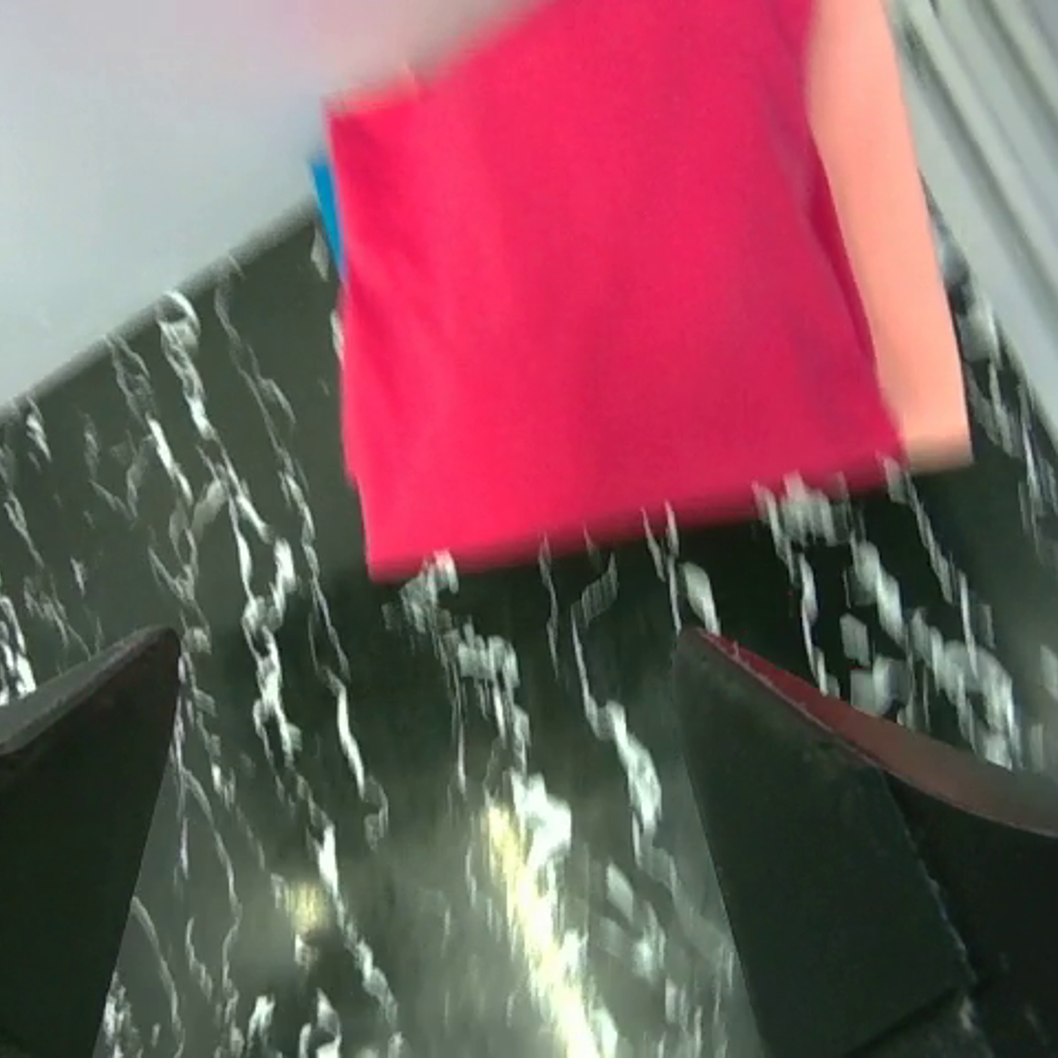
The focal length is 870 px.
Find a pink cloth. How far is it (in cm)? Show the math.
Location: (602, 314)
Opposite edges: (343, 318), (836, 218)
Apparent size = sqrt((836 - 343)^2 + (318 - 218)^2) = 503 px
Actual size ≈ 20.1 cm
Distance from the camera = focal length * actual size / apparent size = 870 * 20.1 / 503 = 34.8 cm
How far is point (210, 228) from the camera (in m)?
0.481
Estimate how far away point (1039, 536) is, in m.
0.335
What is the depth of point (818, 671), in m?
0.366
